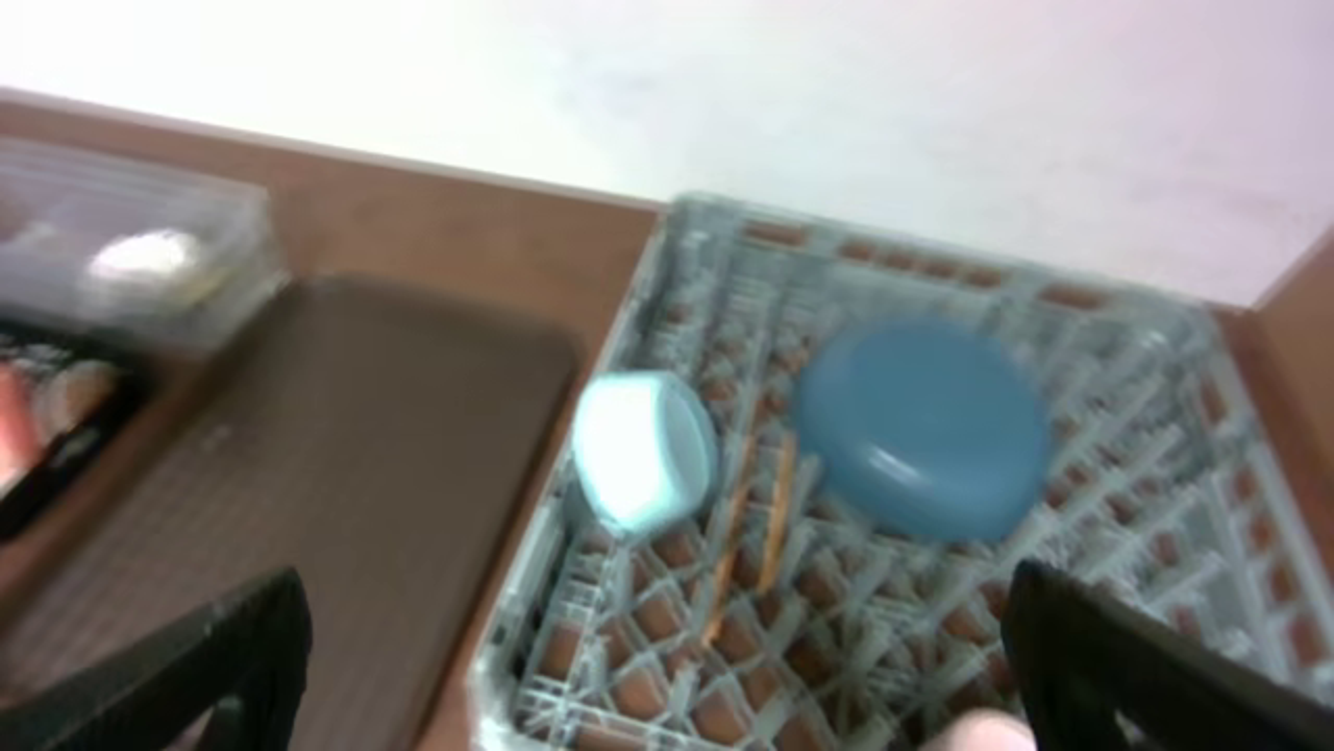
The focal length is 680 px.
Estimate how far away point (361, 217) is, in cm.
75.1
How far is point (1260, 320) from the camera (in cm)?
73.2
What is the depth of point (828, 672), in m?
0.452
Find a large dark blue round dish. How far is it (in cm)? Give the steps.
Pixel: (920, 414)
Opposite edges: (797, 430), (1049, 430)
Size in the image = 1049 − 797 = 252 px
Physical size ≈ 17.9 cm
Depth = focal length × physical size / size in the image = 680 × 17.9 / 252 = 48.3 cm
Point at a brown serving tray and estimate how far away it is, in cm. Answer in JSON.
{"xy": [340, 470], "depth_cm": 53.9}
